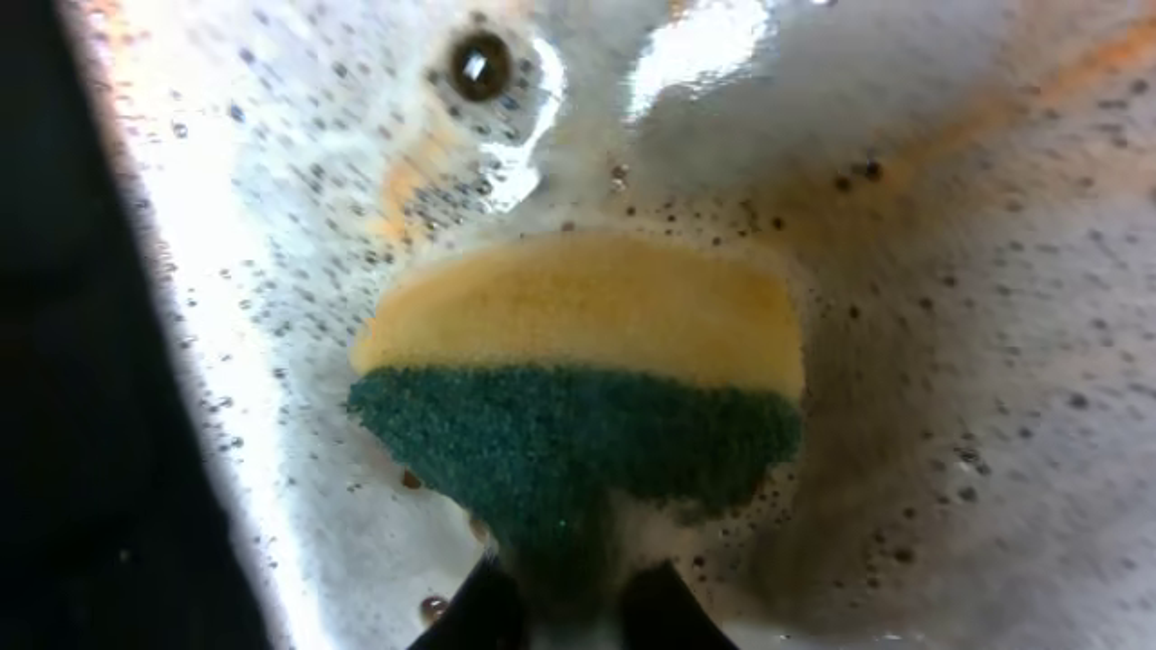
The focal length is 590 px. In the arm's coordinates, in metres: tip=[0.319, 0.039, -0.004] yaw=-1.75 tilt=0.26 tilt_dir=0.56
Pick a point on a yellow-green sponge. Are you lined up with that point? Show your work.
Yellow-green sponge: pixel (578, 378)
Where the gripper would land: (571, 537)
Error right in the picture ≈ 0.003 m
Error up in the picture ≈ 0.033 m
Picture right, in the arm's axes = (cos(yaw), sin(yaw)) = (cos(-1.75), sin(-1.75)) = (-0.178, -0.984)
Picture up, in the arm's axes = (-sin(yaw), cos(yaw)) = (0.984, -0.178)
Move = error right * picture right + error up * picture up = 0.003 * (-0.178, -0.984) + 0.033 * (0.984, -0.178) = (0.032, -0.009) m
New position = tip + move = (0.319, 0.039) + (0.032, -0.009) = (0.351, 0.030) m
Length of the move = sqrt(0.032^2 + (-0.009)^2) = 0.033 m
Lined up (within 0.02 m)? 0.033 >= 0.02, so no
